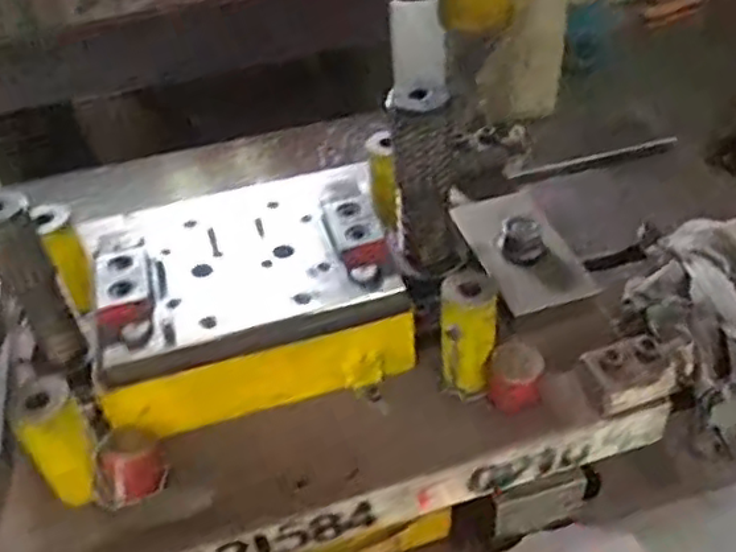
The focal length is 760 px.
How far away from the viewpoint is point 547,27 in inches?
40.26

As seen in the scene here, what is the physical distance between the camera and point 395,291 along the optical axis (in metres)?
0.568

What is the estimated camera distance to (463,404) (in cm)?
59.5

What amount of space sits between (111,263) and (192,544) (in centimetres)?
21.9

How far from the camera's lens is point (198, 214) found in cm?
65.7

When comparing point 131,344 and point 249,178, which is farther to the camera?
point 249,178

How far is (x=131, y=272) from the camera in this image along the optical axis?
582 millimetres

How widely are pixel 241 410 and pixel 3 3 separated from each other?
0.330 meters

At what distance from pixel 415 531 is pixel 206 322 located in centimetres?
24.7

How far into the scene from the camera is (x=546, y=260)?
0.676m

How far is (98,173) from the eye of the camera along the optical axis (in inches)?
59.98

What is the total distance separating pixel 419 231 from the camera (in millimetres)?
615

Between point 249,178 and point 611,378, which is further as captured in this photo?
point 249,178

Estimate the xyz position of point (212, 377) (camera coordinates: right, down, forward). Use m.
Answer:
(-0.118, 0.077, 0.582)

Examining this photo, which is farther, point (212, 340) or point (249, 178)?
point (249, 178)

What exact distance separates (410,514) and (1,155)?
1.744m

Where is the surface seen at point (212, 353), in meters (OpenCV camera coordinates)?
(-0.113, 0.056, 0.559)

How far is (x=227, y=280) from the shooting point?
0.590 metres

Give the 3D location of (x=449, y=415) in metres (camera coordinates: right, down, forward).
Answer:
(0.064, 0.109, 0.596)

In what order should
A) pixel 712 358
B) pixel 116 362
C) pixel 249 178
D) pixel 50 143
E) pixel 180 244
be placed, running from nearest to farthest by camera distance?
pixel 116 362, pixel 180 244, pixel 712 358, pixel 249 178, pixel 50 143

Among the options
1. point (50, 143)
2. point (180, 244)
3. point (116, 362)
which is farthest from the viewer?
point (50, 143)

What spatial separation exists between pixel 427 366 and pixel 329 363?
0.265 ft
